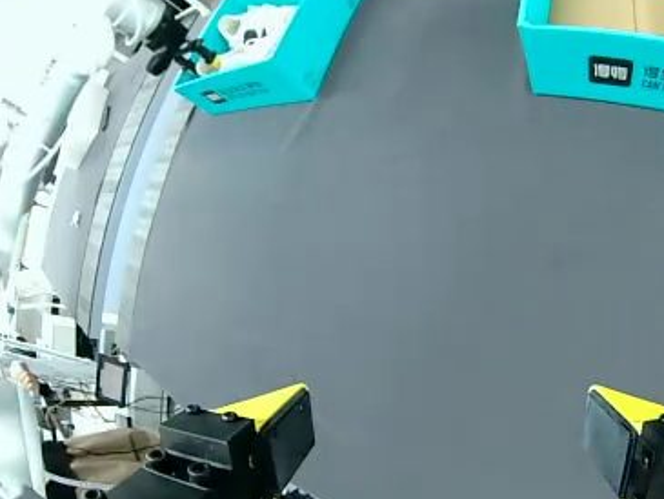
Query: I need to know: is point (528, 35) nearer the camera than point (519, 203) is? Return JSON.
Result: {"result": true}
Query: Calculate the distance from point (237, 33) to point (528, 35). Measure in millimetres. Return JSON.
Result: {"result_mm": 690}
Query: camera to point (539, 203) distance pls
Measure in millimetres. Return JSON.
Result: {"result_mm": 418}
